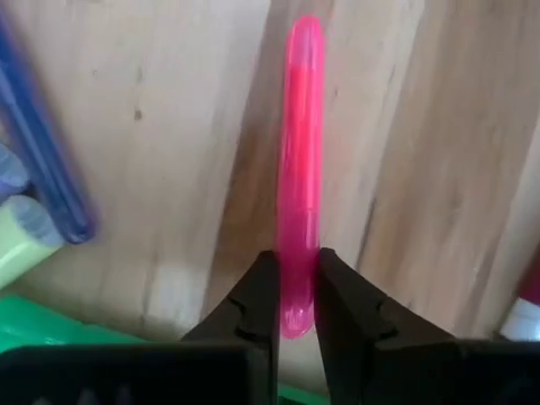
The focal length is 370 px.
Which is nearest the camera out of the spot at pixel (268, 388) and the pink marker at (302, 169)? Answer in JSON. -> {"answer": "spot at pixel (268, 388)"}
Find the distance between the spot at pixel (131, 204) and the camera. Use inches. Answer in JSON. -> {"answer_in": 4.3}
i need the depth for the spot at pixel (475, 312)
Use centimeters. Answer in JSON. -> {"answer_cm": 12.0}
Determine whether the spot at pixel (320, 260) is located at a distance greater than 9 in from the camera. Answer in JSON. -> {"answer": false}
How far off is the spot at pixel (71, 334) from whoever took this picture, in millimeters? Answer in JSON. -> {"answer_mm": 101}
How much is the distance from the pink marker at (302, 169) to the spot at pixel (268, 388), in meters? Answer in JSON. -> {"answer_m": 0.056}
